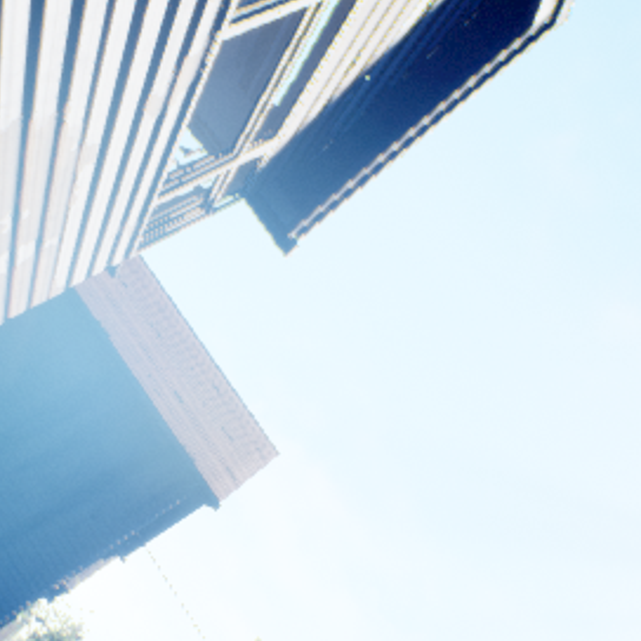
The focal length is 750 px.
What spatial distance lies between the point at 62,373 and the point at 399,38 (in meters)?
11.0

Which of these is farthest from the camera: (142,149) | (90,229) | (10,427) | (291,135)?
(10,427)

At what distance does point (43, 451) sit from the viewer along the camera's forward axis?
1487 centimetres

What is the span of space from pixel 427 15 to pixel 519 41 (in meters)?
1.24

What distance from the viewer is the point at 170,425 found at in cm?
1616

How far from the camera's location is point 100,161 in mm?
5439

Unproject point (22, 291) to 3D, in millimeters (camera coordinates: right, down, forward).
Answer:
(-2719, -268, 6480)

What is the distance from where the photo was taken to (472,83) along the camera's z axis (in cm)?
854

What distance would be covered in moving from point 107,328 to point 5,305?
10.2 metres

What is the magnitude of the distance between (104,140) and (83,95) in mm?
670

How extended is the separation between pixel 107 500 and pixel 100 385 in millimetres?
2570

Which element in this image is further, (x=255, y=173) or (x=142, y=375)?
(x=142, y=375)

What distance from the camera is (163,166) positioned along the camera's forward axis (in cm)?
630

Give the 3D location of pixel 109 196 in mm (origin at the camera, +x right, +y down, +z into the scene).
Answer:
(-1762, -1003, 6069)

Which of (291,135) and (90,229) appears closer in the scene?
(90,229)

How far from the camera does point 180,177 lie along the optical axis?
695 centimetres

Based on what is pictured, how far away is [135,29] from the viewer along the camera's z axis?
439 cm

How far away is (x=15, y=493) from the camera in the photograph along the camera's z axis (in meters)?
14.3

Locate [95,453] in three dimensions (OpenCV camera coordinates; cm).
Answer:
(-486, 286, 1533)

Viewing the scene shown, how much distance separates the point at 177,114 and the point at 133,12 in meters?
1.44

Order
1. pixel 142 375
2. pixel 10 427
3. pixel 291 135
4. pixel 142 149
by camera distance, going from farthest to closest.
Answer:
pixel 142 375 > pixel 10 427 > pixel 291 135 > pixel 142 149

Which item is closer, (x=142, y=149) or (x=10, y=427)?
(x=142, y=149)

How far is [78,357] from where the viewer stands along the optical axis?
1602 centimetres
